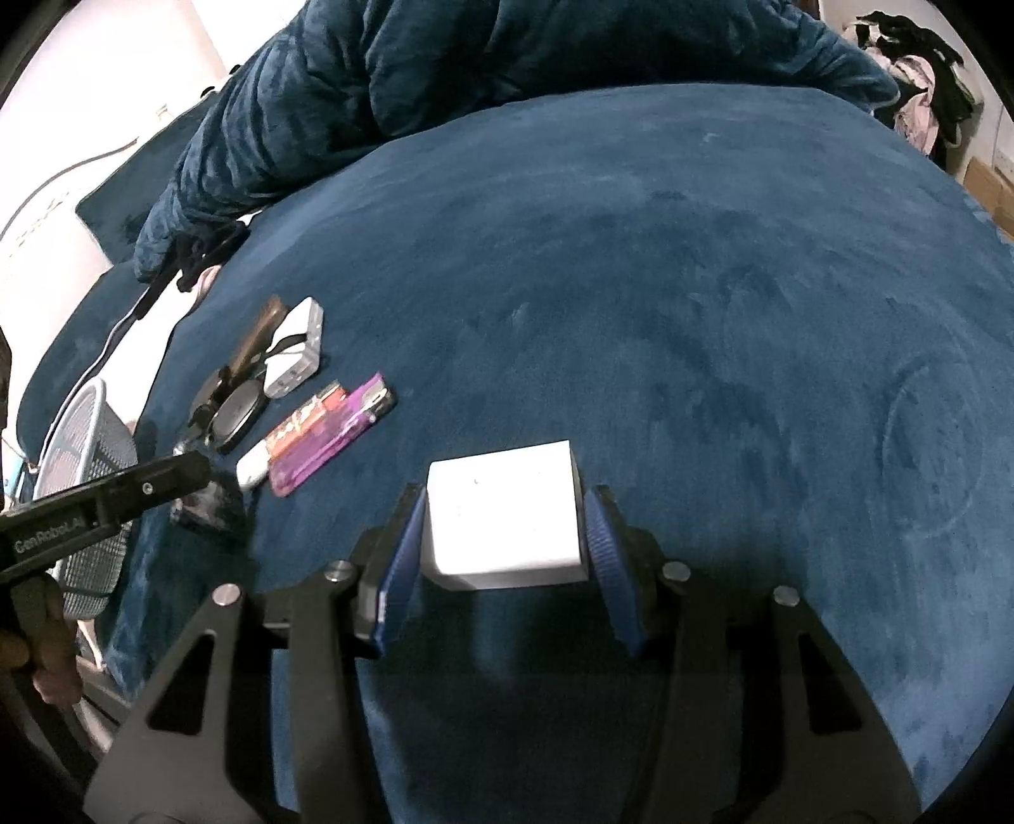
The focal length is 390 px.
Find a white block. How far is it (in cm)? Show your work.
Pixel: (505, 521)
Edge pixels: (494, 452), (506, 587)
Apparent size = sqrt((506 - 494)**2 + (587 - 452)**2) = 136 px
Real size ~ 3.9 cm
Depth = focal length * real size / apparent size = 390 * 3.9 / 136 = 11.2 cm
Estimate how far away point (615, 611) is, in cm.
7.7
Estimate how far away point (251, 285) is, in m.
0.350
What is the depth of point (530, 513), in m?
0.101
